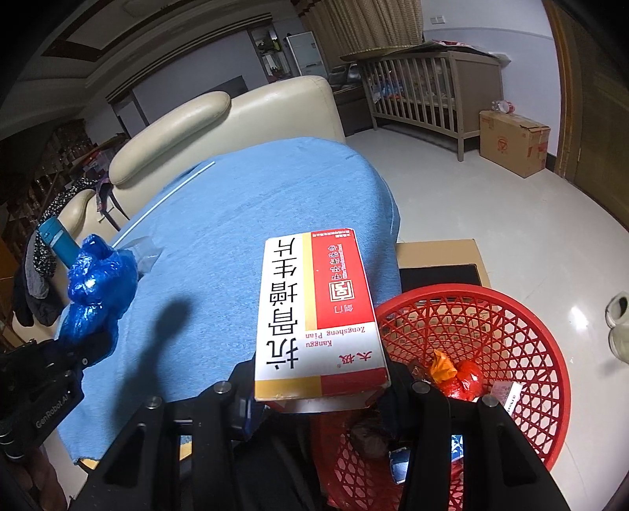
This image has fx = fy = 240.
Out of the surface at [422, 179] and the red-and-white medicine box @ [317, 315], which is closer in? -> the red-and-white medicine box @ [317, 315]
Compared with the orange-red wrapper @ [461, 374], is the surface at [389, 122] farther from the camera? (Y/N) -> Y
What's the depth to the surface at [233, 406], in inches? -> 3 inches
